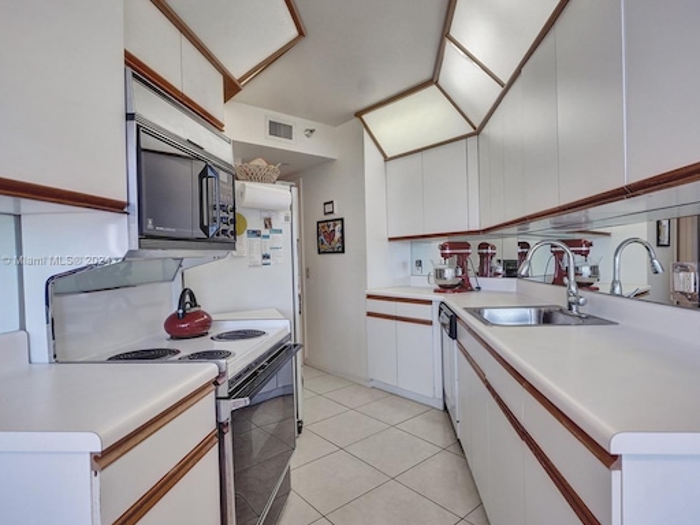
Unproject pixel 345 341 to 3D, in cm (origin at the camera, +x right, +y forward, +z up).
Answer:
(-3, 378, -80)

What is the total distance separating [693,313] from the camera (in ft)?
3.73

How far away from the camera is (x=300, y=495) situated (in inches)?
76.5

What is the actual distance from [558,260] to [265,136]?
2583 millimetres

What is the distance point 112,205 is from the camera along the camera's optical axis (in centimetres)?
119

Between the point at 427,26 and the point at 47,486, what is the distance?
8.60 ft

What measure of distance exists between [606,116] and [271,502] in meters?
1.94

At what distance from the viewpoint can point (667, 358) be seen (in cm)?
98

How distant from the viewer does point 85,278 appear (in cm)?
152

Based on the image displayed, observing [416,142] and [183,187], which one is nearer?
[183,187]

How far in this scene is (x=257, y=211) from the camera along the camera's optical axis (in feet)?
8.71

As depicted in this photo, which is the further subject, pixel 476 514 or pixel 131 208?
pixel 476 514

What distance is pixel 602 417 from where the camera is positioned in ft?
2.14

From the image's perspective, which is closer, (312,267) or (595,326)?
(595,326)

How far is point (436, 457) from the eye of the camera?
223 cm

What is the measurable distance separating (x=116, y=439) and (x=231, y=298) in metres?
1.77

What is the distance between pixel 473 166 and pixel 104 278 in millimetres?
2651

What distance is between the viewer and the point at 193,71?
186 centimetres

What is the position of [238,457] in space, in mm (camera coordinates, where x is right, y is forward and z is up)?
(-386, 1333, -685)

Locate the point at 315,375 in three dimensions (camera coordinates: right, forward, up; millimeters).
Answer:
(-352, 3935, -1187)

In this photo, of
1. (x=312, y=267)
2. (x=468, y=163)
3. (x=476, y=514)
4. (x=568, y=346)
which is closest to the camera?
(x=568, y=346)

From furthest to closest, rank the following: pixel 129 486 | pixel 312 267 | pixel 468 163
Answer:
pixel 312 267
pixel 468 163
pixel 129 486

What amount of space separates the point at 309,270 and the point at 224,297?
1.81m
